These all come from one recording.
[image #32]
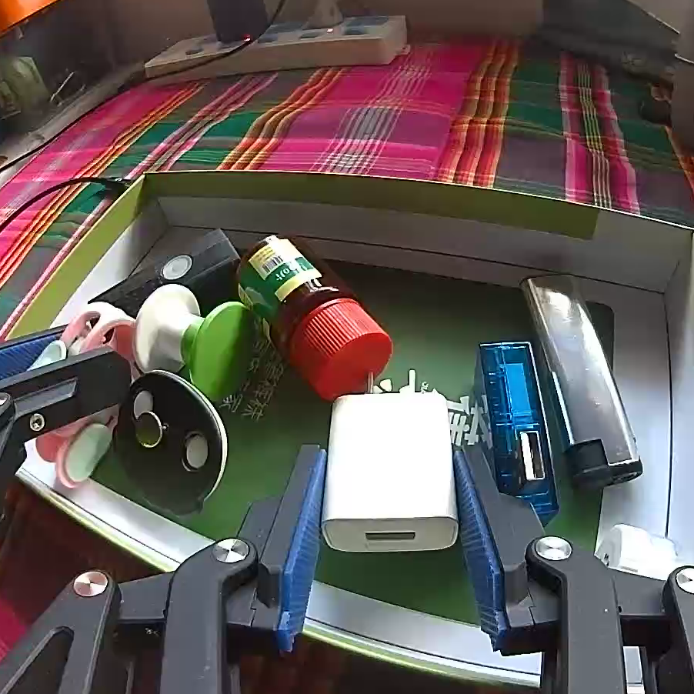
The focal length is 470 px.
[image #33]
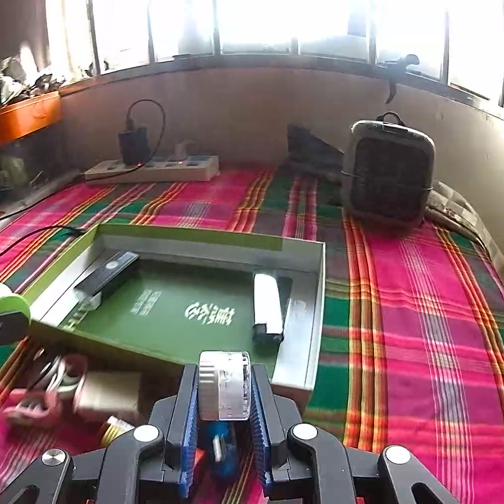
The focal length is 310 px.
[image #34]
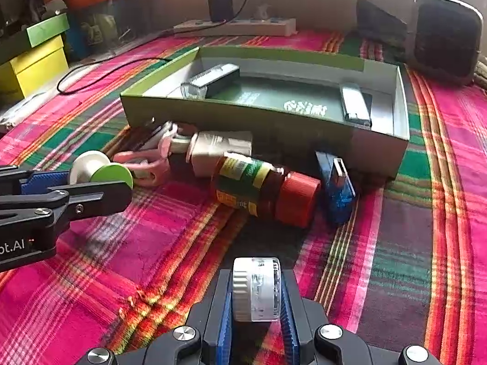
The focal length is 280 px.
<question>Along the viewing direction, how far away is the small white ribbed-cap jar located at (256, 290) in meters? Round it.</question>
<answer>0.10 meters.</answer>
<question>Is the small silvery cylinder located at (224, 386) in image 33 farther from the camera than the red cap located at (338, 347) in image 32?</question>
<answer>No.</answer>
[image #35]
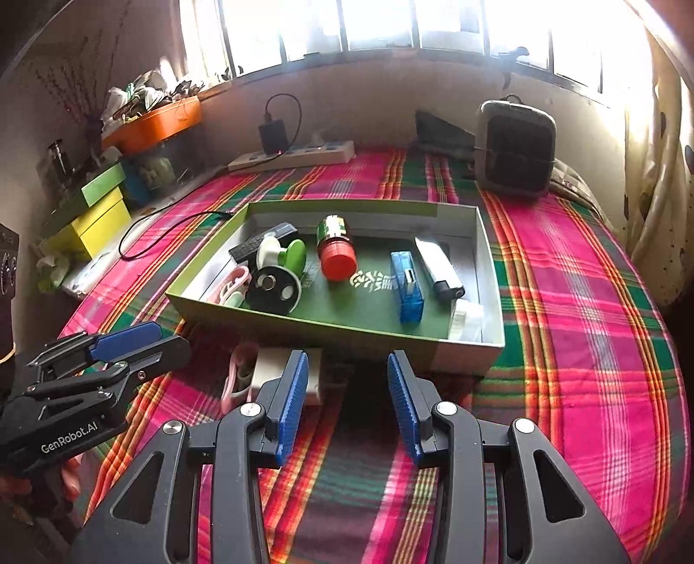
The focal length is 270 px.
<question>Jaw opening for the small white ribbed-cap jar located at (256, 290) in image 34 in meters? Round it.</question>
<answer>0.02 meters.</answer>
